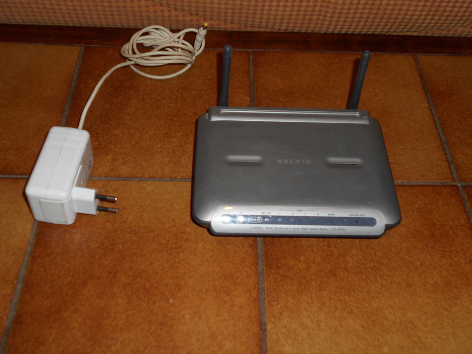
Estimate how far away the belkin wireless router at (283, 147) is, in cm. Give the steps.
Edges: (190, 195), (397, 195)
True size ~ 19.3 cm
Size in pixels = 397 - 190 = 207 px
Focal length ~ 530 px
Distance from the camera = focal length * true size / size in pixels = 530 * 19.3 / 207 = 49.4 cm
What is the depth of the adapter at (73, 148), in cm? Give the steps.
Edges: (158, 25), (53, 223)
True size ~ 23.2 cm
Size in pixels = sqrt((158 - 53)**2 + (223 - 25)**2) = 224 px
Distance from the camera = focal length * true size / size in pixels = 530 * 23.2 / 224 = 54.9 cm
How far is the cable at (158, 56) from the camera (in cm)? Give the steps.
Edges: (77, 128), (207, 23)
True size ~ 18.1 cm
Size in pixels = sqrt((207 - 77)**2 + (128 - 23)**2) = 167 px
Distance from the camera = focal length * true size / size in pixels = 530 * 18.1 / 167 = 57.4 cm
